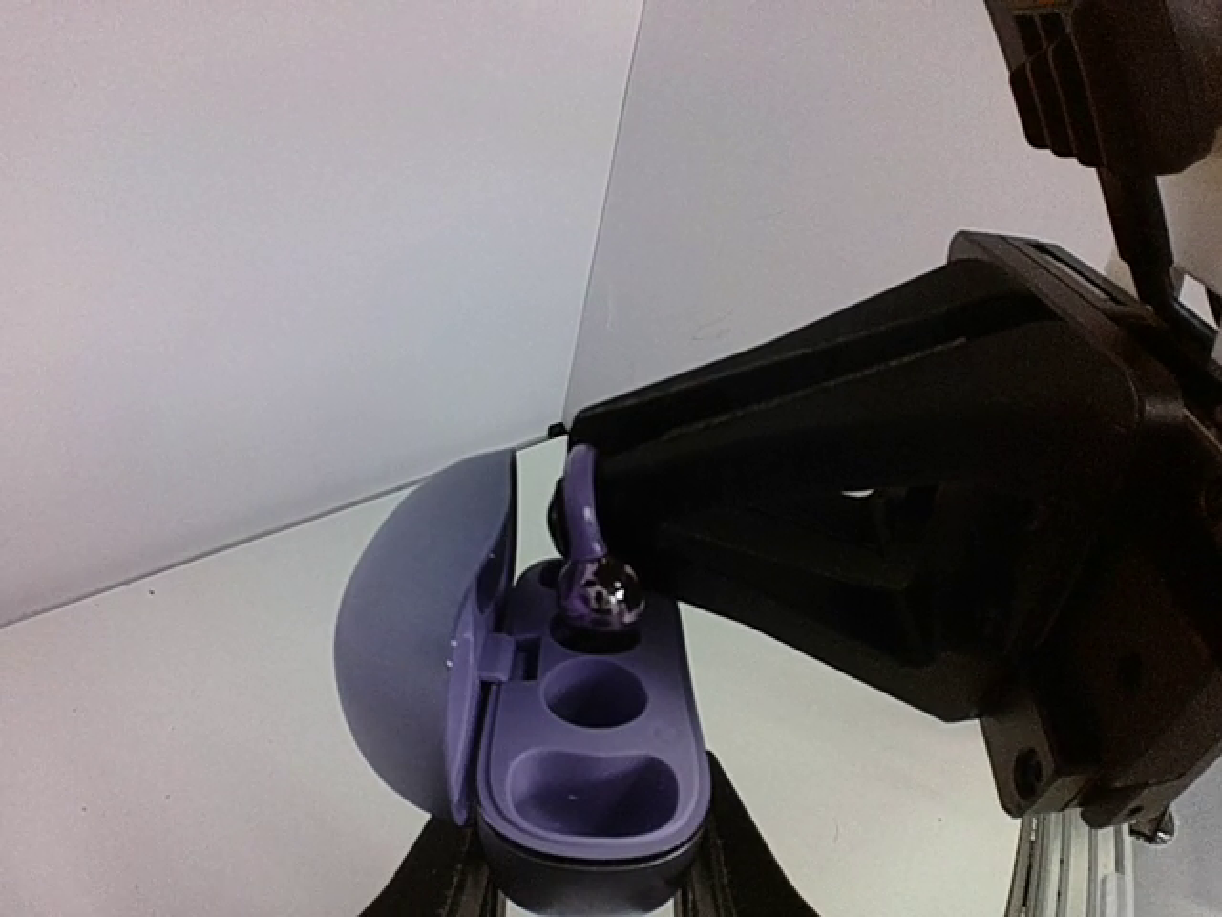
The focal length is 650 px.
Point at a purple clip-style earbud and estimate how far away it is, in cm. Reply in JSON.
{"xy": [600, 587], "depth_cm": 8.8}
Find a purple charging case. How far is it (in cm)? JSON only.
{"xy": [541, 744], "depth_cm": 6.8}
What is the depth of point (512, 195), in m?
0.723
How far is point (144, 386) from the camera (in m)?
0.450
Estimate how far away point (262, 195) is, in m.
0.476
